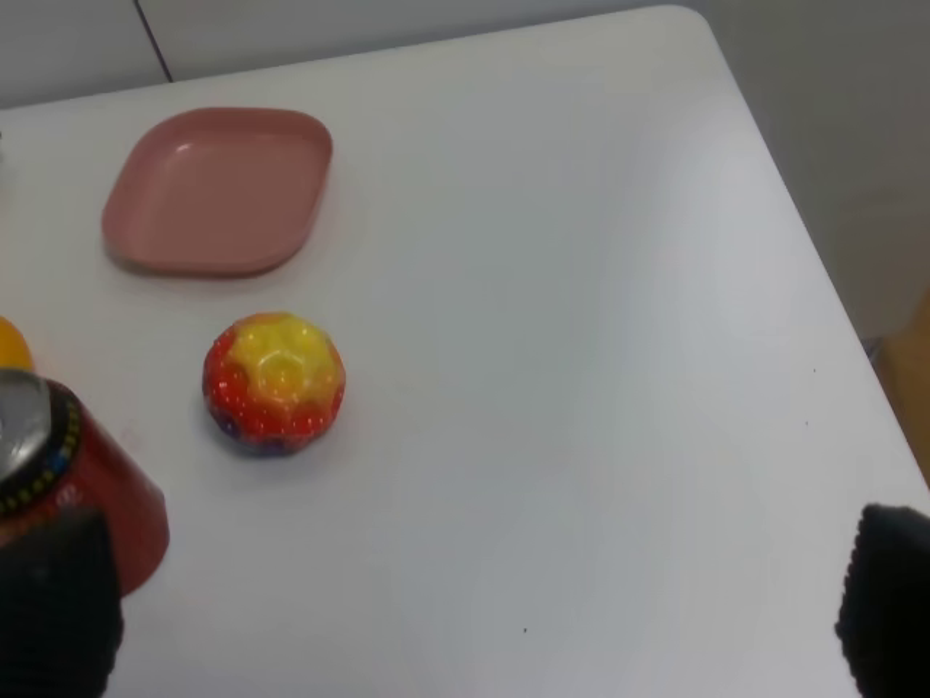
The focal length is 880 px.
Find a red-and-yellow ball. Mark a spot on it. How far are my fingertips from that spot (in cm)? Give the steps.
Where the fingertips would meet: at (486, 570), depth ~ 12.0 cm
Red-and-yellow ball: at (272, 370), depth ~ 42.0 cm
Ahead = object depth - fingertip depth = 42.0 - 12.0 = 30.0 cm
Right of the fingertips ~ -9.5 cm
Down from the fingertips ~ -2.0 cm
Straight-line distance = sqrt(ahead**2 + right**2 + down**2) = sqrt(30.0**2 + (-9.5)**2 + (-2.0)**2) = 31.5 cm
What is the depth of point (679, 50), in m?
0.639
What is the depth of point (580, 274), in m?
0.520
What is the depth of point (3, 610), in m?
0.091
